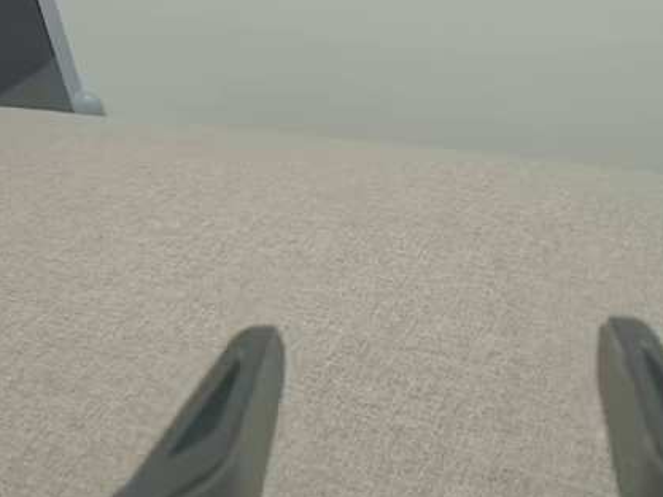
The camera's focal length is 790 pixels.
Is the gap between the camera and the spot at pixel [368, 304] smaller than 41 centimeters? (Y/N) Y.
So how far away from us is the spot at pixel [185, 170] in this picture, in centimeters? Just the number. 43.8
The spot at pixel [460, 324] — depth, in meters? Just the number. 0.281
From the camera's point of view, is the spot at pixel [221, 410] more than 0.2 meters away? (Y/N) N.
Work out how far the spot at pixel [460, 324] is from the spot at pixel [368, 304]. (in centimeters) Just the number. 3.8
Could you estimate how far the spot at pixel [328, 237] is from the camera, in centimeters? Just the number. 34.8
